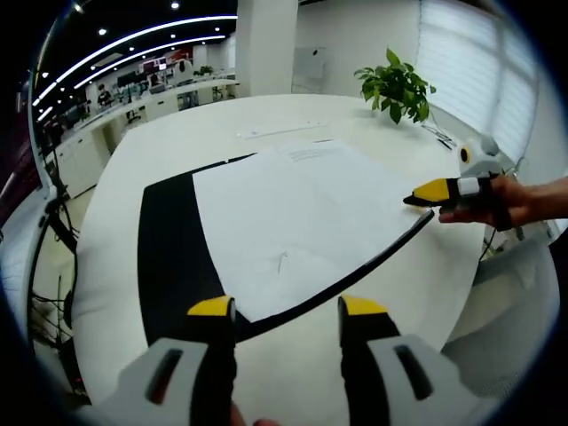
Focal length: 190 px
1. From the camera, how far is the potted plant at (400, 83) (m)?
0.572 m, roughly.
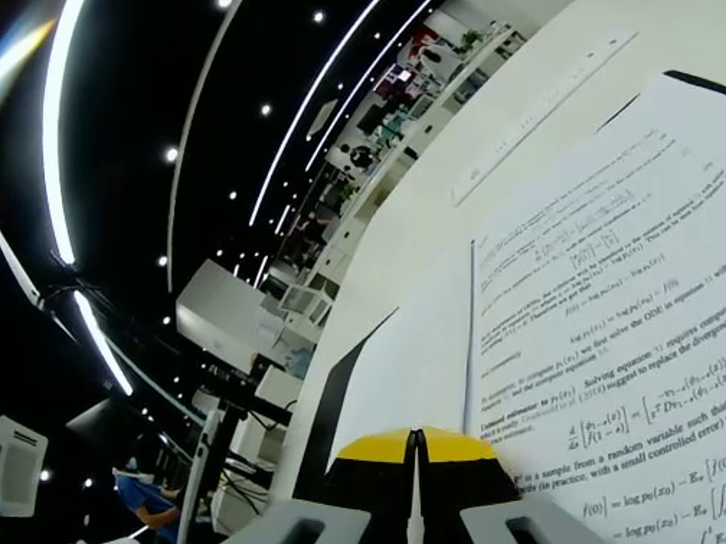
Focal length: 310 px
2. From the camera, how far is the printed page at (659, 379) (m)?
0.048 m, roughly.
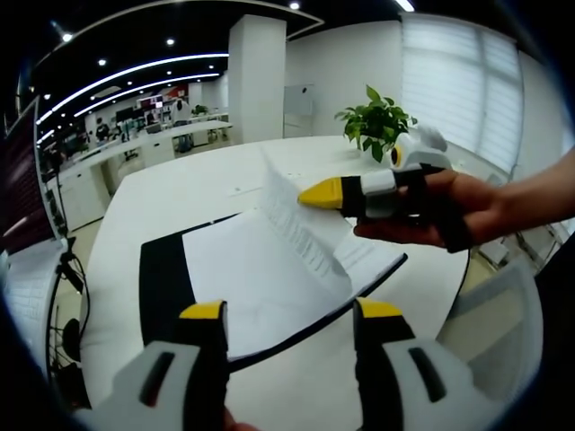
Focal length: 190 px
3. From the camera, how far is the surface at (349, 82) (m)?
2.233 m, roughly.
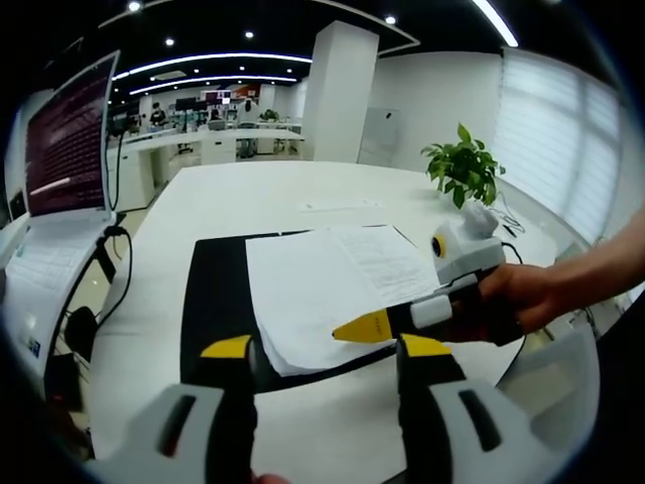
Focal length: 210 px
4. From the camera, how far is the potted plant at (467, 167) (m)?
0.716 m, roughly.
